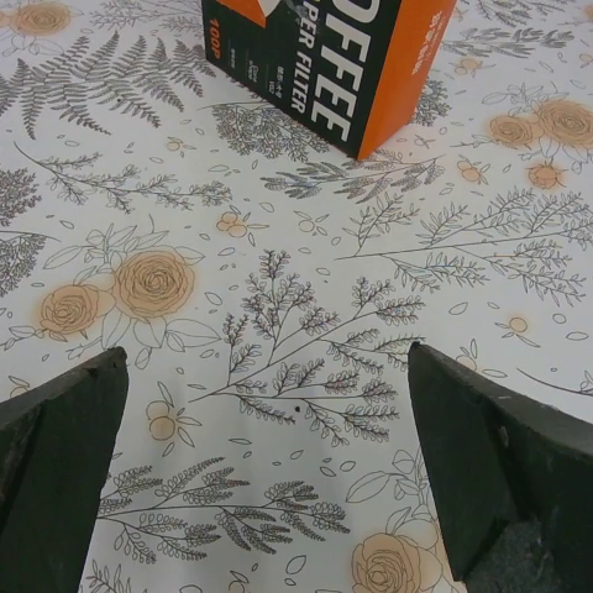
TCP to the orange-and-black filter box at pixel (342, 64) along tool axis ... 16.6 cm
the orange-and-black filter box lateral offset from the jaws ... right: 3.7 cm
